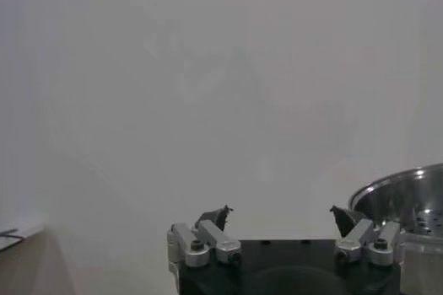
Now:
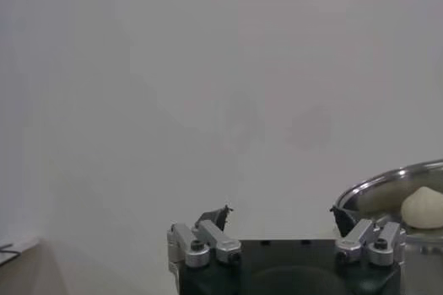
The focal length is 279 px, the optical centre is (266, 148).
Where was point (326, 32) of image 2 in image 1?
[344, 25]
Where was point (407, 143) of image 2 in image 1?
[423, 144]
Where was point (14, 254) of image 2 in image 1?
[19, 239]
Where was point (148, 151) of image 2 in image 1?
[155, 141]
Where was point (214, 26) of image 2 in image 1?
[228, 15]
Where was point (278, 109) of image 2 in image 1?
[290, 102]
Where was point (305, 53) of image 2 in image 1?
[320, 46]
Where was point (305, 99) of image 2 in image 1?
[319, 93]
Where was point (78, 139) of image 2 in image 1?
[86, 126]
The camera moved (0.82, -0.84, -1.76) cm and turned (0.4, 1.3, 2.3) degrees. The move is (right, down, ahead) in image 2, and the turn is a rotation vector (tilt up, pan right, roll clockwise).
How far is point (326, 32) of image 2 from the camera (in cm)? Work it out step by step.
Same point in image 1: (344, 25)
Lens distortion: small
Without the rotation = (344, 25) rotated by (-0.4, -1.3, -2.3) degrees = (332, 25)
Parallax in y = 25 − 32 = -7 px, too small to triangulate
Depth ≈ 59.6 cm
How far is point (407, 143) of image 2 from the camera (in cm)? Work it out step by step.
Same point in image 1: (423, 144)
Lens distortion: small
Without the rotation = (423, 144) rotated by (-0.4, -1.3, -2.3) degrees = (415, 140)
Parallax in x = 415 − 407 = 8 px, too small to triangulate
Depth ≈ 64.1 cm
